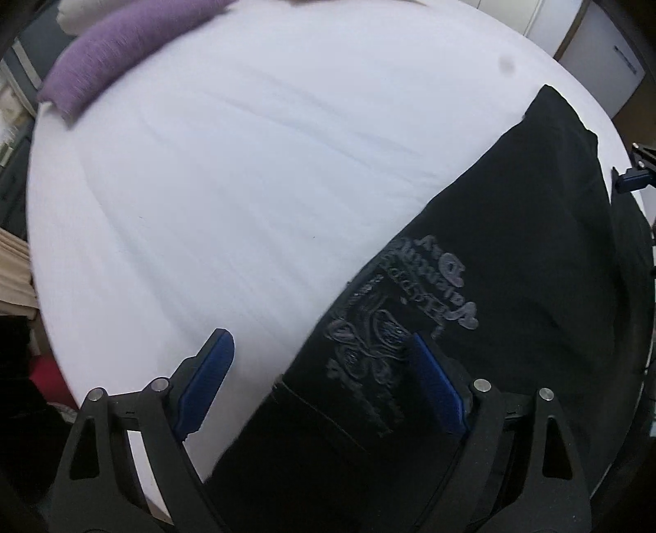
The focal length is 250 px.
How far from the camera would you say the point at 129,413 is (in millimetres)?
56

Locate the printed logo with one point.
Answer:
(397,325)

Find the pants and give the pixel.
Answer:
[512, 254]
